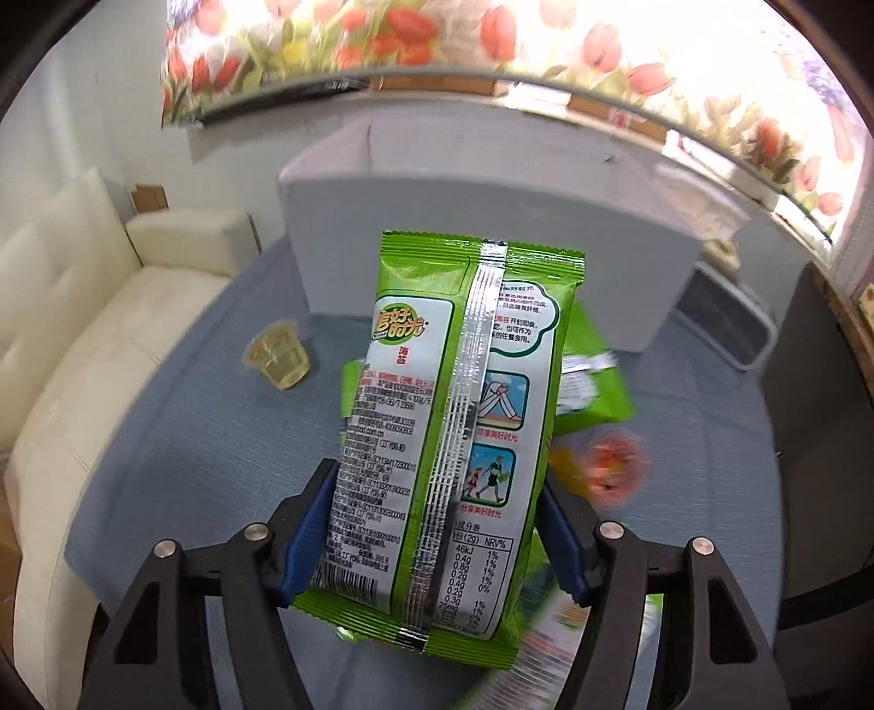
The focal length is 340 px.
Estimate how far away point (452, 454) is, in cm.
9.2
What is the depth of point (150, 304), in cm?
66.6
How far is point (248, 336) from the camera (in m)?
0.25
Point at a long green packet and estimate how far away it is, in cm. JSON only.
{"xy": [423, 563], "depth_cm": 8.4}
